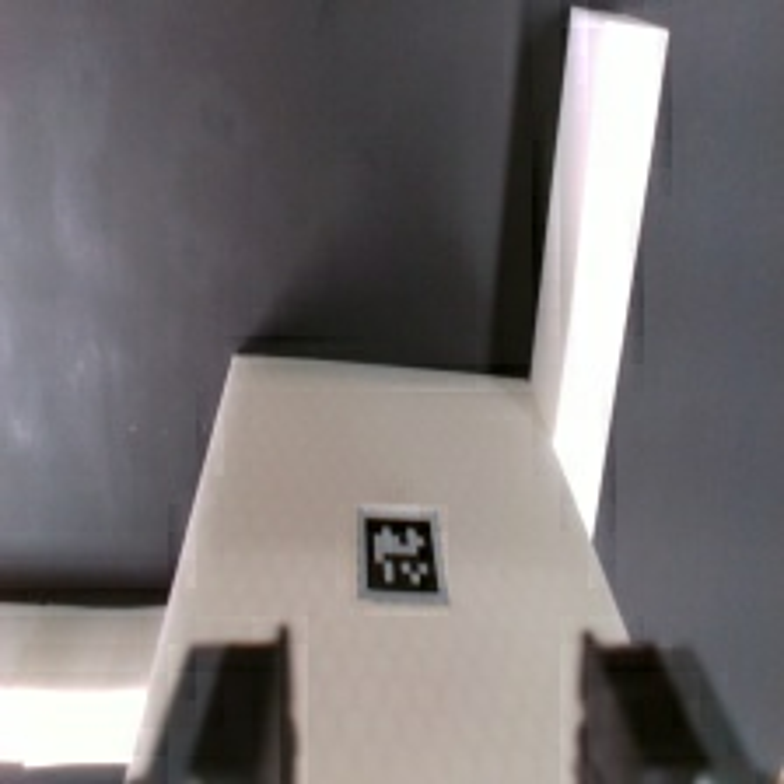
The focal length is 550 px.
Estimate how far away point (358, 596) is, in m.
0.145
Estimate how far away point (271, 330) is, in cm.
21.6
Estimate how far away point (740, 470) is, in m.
0.250
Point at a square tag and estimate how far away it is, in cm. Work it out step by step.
Pixel: (400, 558)
Endpoints: (358, 556), (439, 556)
Apparent span = 439 - 358 = 81 px
Physical span ≈ 2.3 cm
Distance from the camera = focal length · physical span / apparent span = 550 · 2.3 / 81 = 15.6 cm
